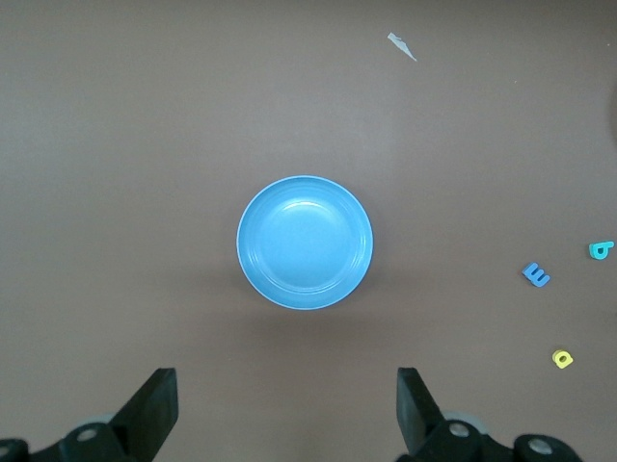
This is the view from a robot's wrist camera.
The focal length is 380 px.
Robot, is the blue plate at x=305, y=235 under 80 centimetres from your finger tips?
yes

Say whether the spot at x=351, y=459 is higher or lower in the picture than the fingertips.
lower

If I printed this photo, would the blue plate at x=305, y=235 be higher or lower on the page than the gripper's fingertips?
higher

